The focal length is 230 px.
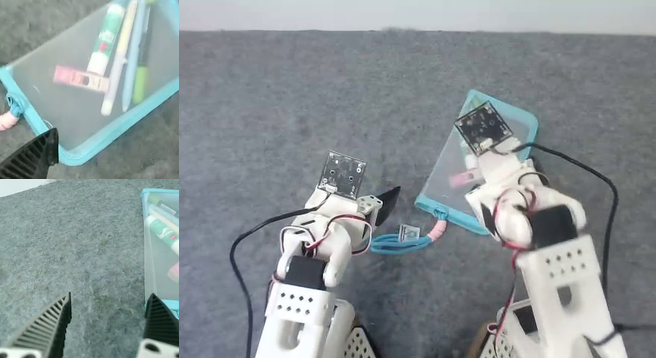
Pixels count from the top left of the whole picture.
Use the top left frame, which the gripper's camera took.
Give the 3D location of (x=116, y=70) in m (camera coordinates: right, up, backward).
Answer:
(0.031, 0.022, -0.266)

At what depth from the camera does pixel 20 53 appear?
0.25m

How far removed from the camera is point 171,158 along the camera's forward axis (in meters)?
0.26

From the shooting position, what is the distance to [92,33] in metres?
0.27

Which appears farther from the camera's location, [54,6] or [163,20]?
[163,20]

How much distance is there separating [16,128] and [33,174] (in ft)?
0.49

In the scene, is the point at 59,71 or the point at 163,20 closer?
the point at 59,71

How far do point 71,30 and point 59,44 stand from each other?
0.02m

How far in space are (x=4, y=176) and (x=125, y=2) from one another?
250 mm

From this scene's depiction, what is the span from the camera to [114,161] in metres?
0.25

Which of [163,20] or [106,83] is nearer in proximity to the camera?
[106,83]

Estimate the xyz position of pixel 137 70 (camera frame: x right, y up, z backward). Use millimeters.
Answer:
(55, 22, -271)

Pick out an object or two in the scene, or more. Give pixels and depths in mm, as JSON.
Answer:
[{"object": "pouch", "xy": [63, 116], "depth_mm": 246}, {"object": "stationery", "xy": [106, 39], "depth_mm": 270}]

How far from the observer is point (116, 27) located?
27.5cm

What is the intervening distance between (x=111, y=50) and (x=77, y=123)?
94 mm

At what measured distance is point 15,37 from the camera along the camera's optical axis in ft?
0.81

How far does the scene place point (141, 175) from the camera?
252 millimetres

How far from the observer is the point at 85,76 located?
0.26 metres
